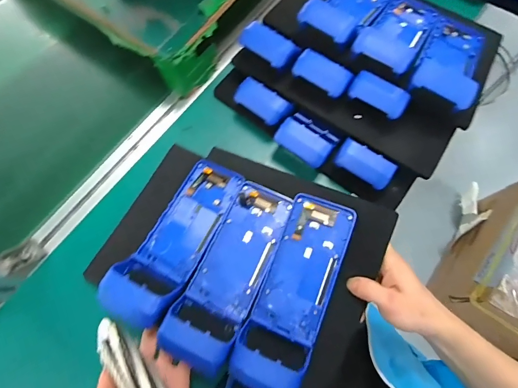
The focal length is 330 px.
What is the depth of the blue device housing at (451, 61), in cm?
49.3
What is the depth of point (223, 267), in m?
0.392
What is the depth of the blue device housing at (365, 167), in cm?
46.7
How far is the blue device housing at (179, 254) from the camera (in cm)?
43.6
